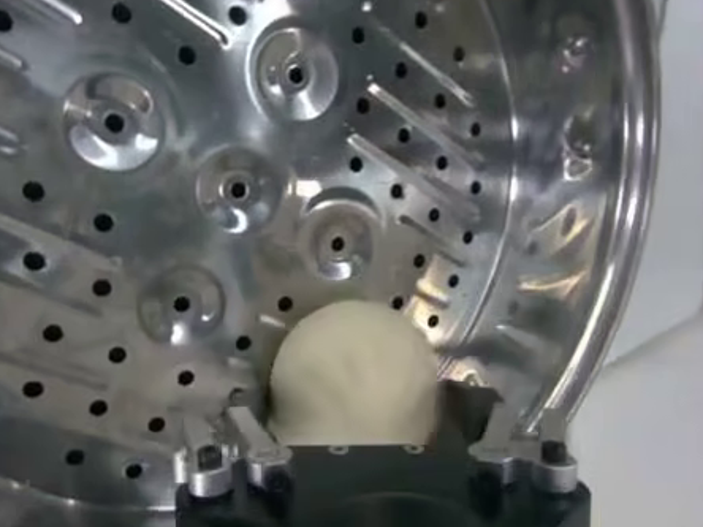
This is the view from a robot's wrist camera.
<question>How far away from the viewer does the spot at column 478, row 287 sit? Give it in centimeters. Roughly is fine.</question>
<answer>27cm</answer>
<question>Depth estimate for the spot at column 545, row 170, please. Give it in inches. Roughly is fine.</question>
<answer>10in</answer>
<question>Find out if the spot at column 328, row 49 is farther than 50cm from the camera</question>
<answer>no</answer>
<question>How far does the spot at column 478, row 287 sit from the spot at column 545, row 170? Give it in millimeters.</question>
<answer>66mm</answer>
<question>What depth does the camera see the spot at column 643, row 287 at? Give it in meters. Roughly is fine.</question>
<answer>0.57m</answer>
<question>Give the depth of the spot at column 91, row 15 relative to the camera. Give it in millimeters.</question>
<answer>175mm</answer>
